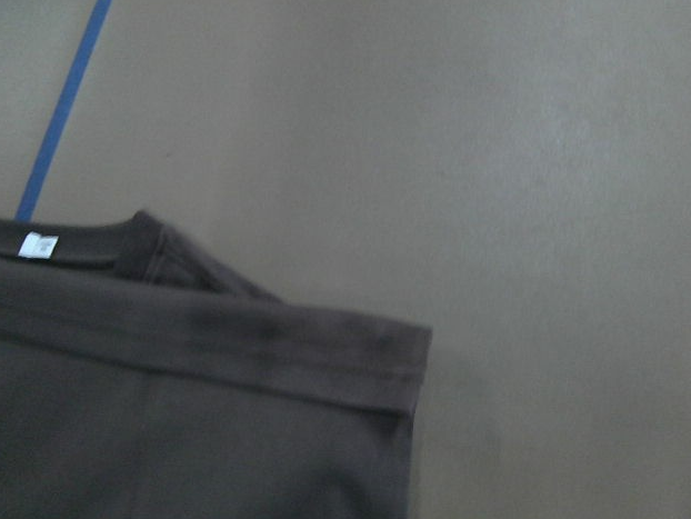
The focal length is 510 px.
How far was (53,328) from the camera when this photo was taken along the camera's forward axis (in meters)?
0.27

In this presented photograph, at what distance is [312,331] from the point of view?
24.5 cm

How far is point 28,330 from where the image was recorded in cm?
26.9

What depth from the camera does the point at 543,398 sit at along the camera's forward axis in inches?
9.17

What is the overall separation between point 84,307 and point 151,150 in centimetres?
9.3

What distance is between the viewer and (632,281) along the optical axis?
9.48 inches

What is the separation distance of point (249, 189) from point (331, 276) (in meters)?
0.07

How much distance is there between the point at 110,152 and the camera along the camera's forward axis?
0.29 metres

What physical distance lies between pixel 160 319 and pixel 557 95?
9.22 inches

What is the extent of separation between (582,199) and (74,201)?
271 mm

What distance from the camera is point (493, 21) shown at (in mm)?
284

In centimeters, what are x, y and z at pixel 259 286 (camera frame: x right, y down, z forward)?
(-4.4, 1.4, 26.3)

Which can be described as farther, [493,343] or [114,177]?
[114,177]

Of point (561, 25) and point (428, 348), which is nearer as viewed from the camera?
point (428, 348)

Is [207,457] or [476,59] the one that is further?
[476,59]

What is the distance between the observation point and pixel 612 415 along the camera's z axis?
0.746 feet

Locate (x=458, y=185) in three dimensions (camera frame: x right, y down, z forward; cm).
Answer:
(5.8, -3.8, 26.3)

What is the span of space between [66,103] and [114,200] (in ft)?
0.24

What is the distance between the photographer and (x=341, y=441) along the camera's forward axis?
0.24 metres

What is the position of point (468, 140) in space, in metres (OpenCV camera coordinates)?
(0.064, -0.062, 0.269)

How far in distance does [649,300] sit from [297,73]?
216mm
